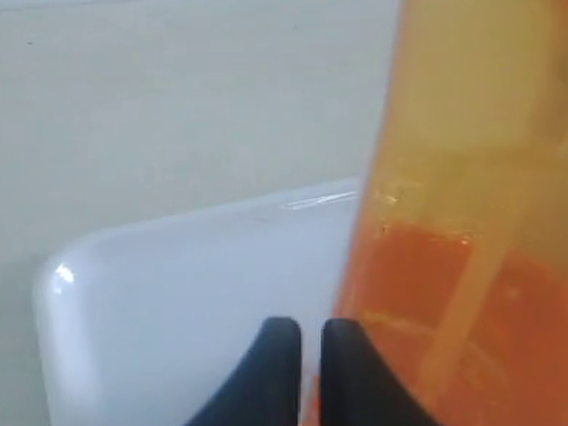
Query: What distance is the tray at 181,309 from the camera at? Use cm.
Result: It's roughly 31.4 cm from the lens.
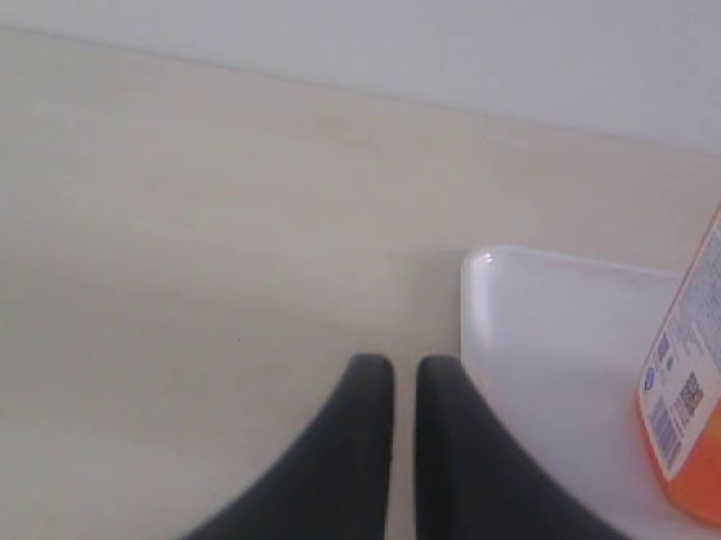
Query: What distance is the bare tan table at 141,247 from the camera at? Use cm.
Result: It's roughly 45.6 cm from the lens.
